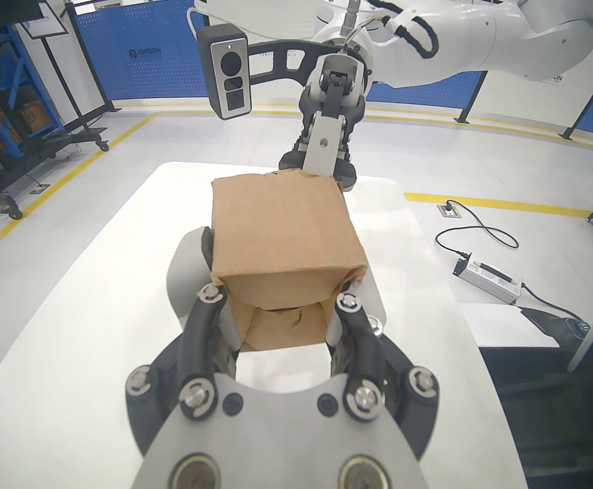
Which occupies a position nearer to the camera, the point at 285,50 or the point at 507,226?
the point at 285,50

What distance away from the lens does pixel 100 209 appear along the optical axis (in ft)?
4.59

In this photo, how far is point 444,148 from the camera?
2.09 metres

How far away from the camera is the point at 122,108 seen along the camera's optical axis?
2.86 metres

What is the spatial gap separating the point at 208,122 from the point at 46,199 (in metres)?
1.70

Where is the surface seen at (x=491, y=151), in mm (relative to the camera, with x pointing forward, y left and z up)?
(2048, -2052, 957)

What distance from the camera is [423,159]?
1.94 metres

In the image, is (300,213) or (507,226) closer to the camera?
(300,213)

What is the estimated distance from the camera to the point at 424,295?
326 mm

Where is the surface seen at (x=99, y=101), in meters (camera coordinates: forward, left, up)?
(2.670, 2.371, 1.901)

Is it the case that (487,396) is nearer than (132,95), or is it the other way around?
(487,396)

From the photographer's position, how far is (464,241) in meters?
1.26

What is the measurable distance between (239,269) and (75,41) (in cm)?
386.2

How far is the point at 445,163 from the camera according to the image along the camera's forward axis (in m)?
1.89

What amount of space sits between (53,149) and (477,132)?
14.033 ft

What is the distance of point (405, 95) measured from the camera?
260.7 centimetres

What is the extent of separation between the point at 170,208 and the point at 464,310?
2.571ft

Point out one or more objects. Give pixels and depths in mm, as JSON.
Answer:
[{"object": "power adapter", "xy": [491, 278], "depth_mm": 988}, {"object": "carton", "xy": [282, 227], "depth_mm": 109}]
